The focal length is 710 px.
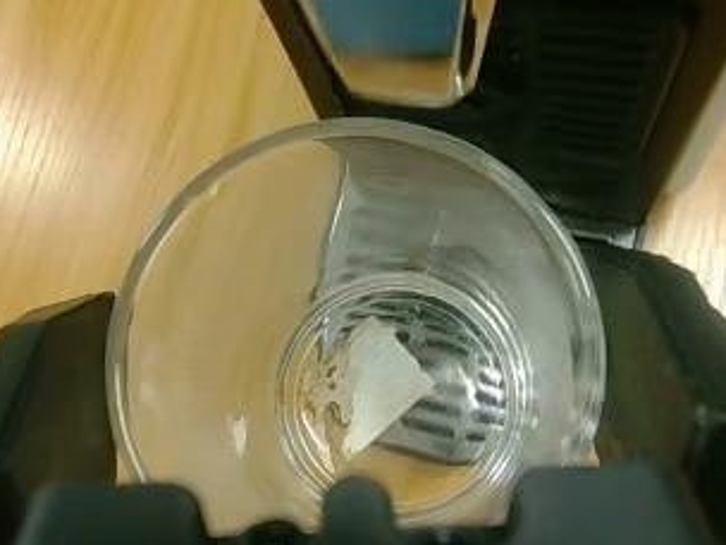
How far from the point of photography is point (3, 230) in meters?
0.266

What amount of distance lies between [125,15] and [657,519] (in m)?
0.285

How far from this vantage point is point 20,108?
28.2cm

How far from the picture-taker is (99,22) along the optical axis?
0.287m

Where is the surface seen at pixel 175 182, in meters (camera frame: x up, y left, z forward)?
(0.032, 0.067, 0.256)

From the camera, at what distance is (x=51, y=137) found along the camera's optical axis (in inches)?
10.79

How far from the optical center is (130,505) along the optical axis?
5.5cm

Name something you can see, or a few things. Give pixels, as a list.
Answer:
- glass (357, 321)

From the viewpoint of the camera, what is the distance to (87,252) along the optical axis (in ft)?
0.837

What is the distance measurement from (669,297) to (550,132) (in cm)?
6.7

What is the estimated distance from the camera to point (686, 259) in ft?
0.699

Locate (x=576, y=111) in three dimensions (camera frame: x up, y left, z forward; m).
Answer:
(0.032, -0.043, 0.147)

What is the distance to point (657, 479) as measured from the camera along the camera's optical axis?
0.057m
